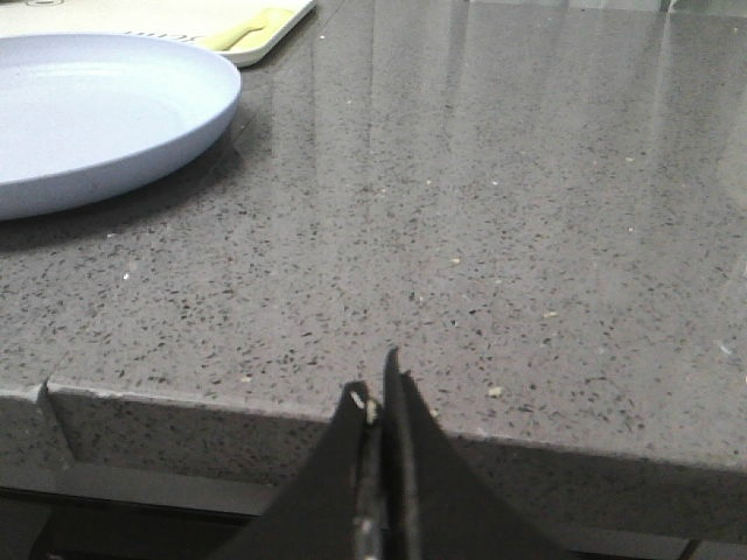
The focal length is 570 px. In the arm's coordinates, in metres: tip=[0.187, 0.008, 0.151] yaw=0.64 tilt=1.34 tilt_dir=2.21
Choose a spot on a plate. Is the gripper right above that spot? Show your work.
Plate: pixel (100, 110)
Going straight down, the gripper lands at: (384, 547)
Gap right in the image ≈ -0.168 m
Gap up in the image ≈ 0.271 m
Image right, in the arm's axes = (cos(yaw), sin(yaw)) = (cos(0.64), sin(0.64)) = (0.802, 0.597)
Image up, in the arm's axes = (-sin(yaw), cos(yaw)) = (-0.597, 0.802)
Move = gap right × image right + gap up × image up = -0.168 × (0.802, 0.597) + 0.271 × (-0.597, 0.802) = (-0.297, 0.117) m
Goal = tip + move = (0.187, 0.008) + (-0.297, 0.117) = (-0.110, 0.125) m
Length of the move = √((-0.297)² + 0.117²) = 0.319 m
Lined up (within 0.02 m)? 0.319 ≥ 0.02, so no
